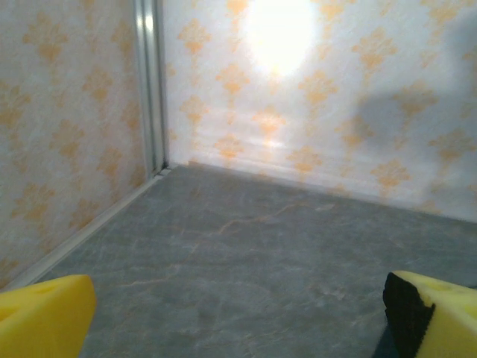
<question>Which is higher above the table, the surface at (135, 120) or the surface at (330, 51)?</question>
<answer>surface at (330, 51)</answer>
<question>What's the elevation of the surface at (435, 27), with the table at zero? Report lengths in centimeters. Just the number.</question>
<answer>25.5</answer>
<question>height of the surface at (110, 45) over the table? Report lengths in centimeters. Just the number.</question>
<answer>20.7</answer>
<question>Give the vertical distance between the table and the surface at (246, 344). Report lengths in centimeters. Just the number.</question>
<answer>0.0</answer>
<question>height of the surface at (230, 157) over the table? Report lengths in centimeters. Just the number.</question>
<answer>1.6</answer>
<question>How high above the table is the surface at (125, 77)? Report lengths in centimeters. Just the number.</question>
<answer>15.8</answer>
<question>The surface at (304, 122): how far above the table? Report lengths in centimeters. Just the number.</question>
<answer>10.4</answer>
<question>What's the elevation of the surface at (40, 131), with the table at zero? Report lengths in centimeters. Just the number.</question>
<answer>11.6</answer>
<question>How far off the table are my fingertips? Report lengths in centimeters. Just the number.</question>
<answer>16.4</answer>
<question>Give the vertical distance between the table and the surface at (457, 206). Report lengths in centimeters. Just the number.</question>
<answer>0.0</answer>
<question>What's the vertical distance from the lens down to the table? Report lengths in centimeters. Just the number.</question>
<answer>23.7</answer>
